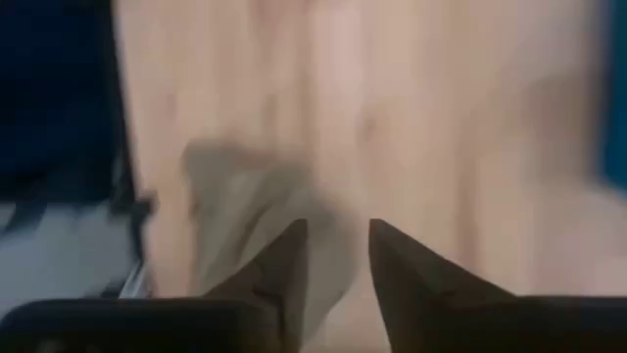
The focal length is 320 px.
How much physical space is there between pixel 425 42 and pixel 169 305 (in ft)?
0.982

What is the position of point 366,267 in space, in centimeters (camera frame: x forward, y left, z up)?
(30.5, -5.2, -8.5)

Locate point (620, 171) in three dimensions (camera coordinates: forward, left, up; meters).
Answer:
(0.248, -0.242, 0.006)

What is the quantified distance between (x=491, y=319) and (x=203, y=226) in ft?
1.052

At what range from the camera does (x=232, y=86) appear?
1.027 feet

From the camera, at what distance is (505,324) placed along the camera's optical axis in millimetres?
43

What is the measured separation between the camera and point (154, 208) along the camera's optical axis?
341 mm

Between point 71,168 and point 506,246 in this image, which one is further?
point 71,168

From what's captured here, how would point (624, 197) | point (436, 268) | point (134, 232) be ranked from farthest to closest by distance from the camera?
point (134, 232) → point (624, 197) → point (436, 268)

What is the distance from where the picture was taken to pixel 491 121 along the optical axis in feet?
0.898

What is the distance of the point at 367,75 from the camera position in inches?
11.37

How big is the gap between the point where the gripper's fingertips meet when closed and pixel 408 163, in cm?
19.9

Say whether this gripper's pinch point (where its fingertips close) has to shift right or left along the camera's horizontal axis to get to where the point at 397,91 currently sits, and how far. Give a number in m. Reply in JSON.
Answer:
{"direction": "right", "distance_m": 0.066}

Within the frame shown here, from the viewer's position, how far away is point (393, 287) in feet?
0.271

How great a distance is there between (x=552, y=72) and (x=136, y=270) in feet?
1.466

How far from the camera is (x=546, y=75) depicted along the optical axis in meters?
0.263

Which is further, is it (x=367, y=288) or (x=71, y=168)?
(x=71, y=168)

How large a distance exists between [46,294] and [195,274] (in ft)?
0.667

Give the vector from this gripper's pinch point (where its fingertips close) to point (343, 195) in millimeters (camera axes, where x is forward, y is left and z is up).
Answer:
(194, -19, 2)

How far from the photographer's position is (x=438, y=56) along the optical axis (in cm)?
27.7

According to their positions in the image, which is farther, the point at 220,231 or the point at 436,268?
the point at 220,231

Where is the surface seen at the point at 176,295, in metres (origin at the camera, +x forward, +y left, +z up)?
(0.346, 0.148, -0.128)

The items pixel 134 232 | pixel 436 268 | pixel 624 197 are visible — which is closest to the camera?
pixel 436 268

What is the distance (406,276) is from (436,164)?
0.232 metres

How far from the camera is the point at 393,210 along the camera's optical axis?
29.6 centimetres

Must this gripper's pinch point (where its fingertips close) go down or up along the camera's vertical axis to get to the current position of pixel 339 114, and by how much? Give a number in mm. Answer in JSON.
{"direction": "up", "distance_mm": 78}

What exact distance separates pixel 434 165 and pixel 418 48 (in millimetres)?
104
